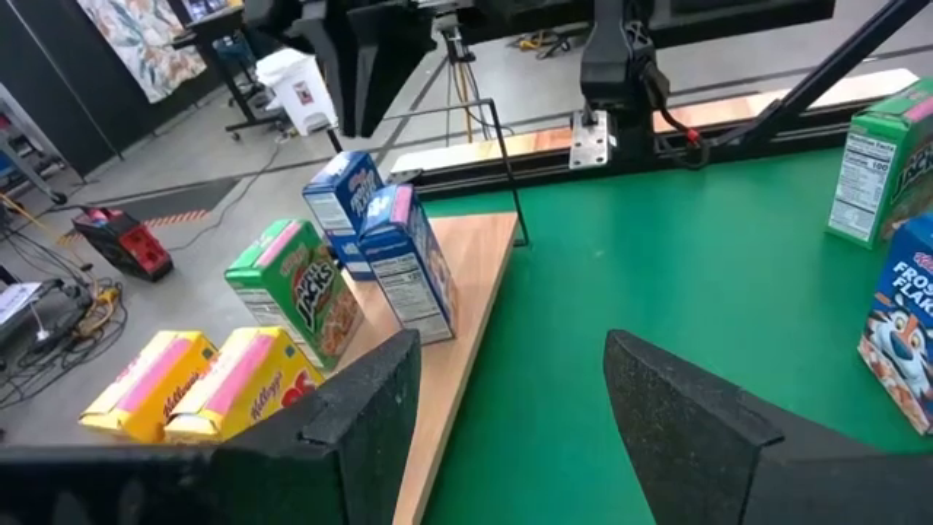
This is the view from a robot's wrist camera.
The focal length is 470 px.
Splitting the photo down the middle, which half would be wrong to throw away if the green box @ column 885, row 181 is needed, left or right?
Right
Starting at the middle of the photo, does the path to the yellow cereal box @ column 127, row 413 head away from or towards the left border?
Towards
